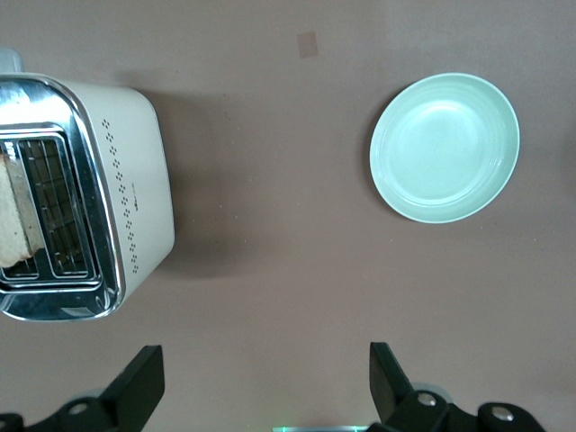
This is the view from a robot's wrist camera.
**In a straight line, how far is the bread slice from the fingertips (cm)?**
Approximately 30.8 cm.

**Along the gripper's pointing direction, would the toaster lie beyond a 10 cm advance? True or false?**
True.

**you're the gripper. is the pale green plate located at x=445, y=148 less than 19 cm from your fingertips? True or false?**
False.

